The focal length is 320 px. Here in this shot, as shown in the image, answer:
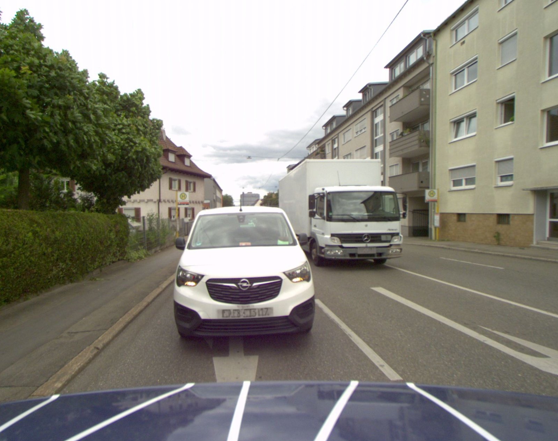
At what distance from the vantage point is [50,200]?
10.6 meters

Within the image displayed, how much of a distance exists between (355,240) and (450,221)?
1364cm

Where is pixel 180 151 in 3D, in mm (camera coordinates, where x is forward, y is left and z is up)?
(33612, 10888, 7523)

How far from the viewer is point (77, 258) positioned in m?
6.84

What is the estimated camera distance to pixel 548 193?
15.0 metres

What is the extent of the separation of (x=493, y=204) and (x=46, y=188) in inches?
790

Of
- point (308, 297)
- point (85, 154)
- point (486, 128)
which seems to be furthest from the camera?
point (486, 128)

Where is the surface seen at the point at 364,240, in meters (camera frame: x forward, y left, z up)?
(9.98, -2.50, -0.62)

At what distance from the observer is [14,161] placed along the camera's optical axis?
498 centimetres

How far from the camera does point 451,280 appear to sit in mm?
8551

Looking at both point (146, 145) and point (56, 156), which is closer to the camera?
point (56, 156)

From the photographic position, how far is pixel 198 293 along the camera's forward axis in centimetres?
363

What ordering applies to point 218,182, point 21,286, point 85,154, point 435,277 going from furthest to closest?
point 218,182 > point 435,277 > point 85,154 > point 21,286

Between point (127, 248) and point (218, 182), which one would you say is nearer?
point (127, 248)

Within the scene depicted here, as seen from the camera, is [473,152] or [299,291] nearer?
[299,291]

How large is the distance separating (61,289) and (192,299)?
16.1ft

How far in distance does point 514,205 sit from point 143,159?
54.3ft

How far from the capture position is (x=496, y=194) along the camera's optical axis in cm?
1715

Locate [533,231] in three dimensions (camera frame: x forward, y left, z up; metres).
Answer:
(15.25, -10.99, -0.50)

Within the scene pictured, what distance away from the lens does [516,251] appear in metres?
15.3

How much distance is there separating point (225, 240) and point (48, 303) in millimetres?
3637

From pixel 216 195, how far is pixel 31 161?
187ft

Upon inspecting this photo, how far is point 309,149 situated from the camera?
5943cm
